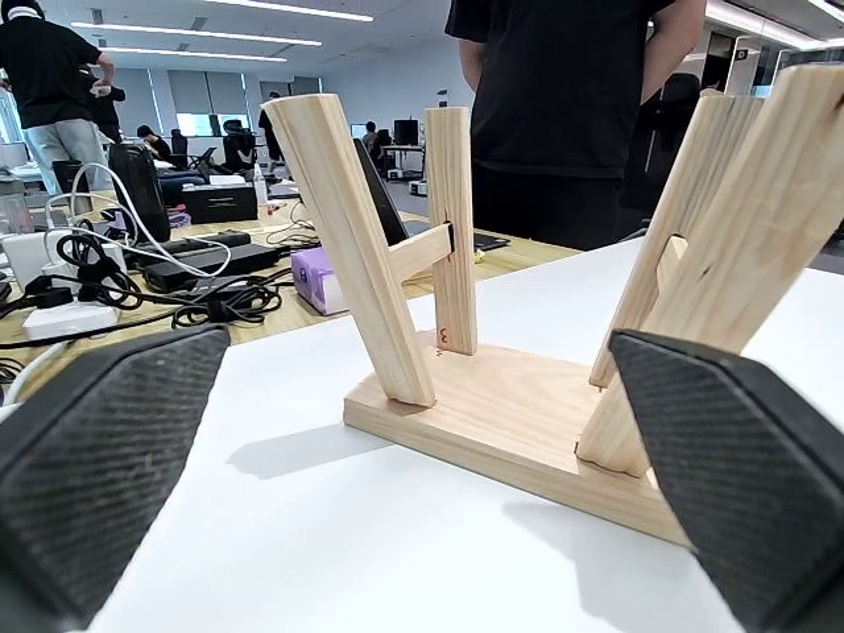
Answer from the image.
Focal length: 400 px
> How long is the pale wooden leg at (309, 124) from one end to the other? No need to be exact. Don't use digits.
twenty centimetres
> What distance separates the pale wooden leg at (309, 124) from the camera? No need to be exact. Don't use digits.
nineteen centimetres
